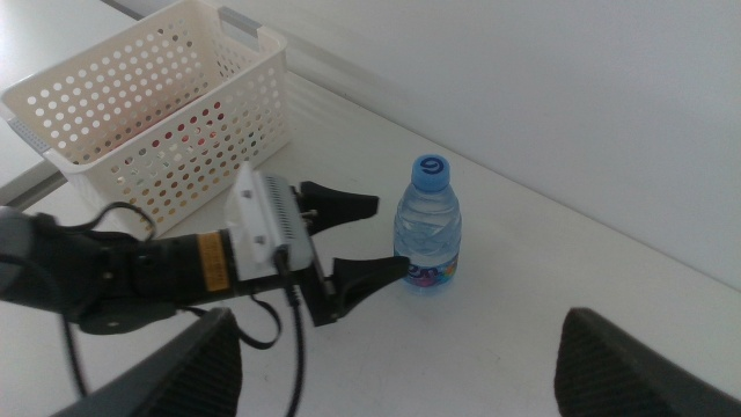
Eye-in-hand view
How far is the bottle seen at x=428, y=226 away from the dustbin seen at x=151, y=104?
16.9 inches

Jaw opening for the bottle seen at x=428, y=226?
2.3 inches

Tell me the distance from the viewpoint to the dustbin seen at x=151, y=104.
26.8 inches

